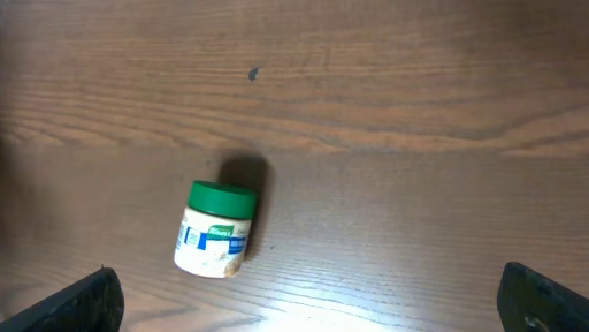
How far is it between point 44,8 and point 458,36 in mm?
541

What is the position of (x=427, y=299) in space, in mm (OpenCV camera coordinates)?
(126, 125, 350)

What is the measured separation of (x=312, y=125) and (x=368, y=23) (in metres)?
0.120

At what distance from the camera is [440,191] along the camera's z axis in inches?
13.85

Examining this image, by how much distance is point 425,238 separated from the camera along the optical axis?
0.353 metres

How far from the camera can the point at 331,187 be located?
383 millimetres

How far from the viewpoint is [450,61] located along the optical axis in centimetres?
35.6

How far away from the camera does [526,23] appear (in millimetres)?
337

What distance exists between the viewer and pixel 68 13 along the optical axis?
50.6 cm

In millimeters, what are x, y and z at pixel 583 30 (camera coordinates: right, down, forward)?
(259, -121, 323)

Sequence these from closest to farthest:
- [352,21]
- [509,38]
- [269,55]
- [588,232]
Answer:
1. [588,232]
2. [509,38]
3. [352,21]
4. [269,55]

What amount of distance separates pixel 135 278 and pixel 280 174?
8.62 inches

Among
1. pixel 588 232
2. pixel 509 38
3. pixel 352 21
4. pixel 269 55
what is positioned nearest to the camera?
pixel 588 232

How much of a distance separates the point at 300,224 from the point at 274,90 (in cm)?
14.7

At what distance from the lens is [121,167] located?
0.464 meters

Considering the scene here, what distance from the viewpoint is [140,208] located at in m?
0.452

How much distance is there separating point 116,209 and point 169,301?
0.130m

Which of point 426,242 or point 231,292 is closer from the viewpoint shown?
point 426,242

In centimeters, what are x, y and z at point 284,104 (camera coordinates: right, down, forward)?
(-1.0, -6.7, 40.5)

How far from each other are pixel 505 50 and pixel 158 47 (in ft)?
1.262

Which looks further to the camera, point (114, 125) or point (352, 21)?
point (114, 125)

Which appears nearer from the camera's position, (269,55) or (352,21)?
(352,21)

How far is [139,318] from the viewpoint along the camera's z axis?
44.3 centimetres
